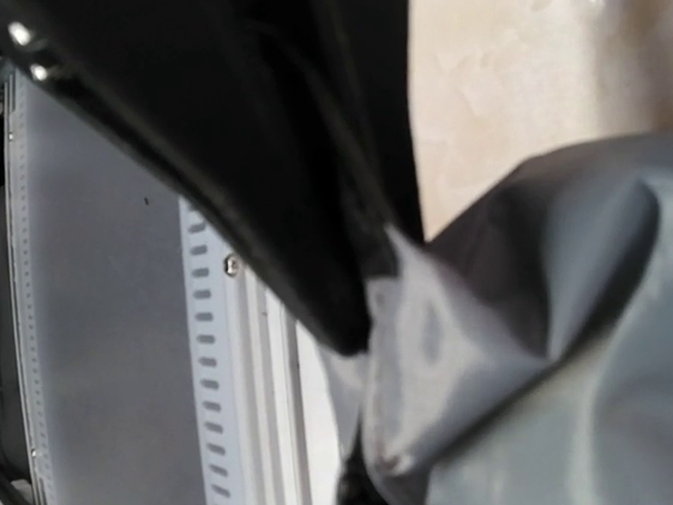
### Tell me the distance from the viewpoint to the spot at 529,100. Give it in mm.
161 mm

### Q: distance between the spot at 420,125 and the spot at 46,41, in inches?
5.9 in

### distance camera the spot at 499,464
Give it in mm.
71 mm

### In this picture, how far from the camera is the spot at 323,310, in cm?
8.3 cm

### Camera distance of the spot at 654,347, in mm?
65 mm

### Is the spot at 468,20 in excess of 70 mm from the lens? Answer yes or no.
yes

